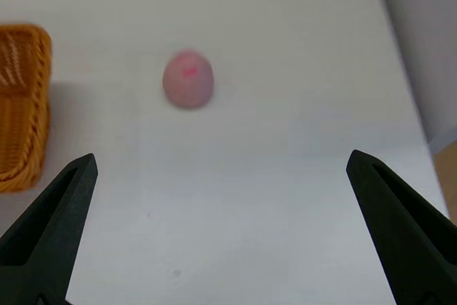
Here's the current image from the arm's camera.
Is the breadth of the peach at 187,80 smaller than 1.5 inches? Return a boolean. False
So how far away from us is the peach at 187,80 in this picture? 14.2 inches
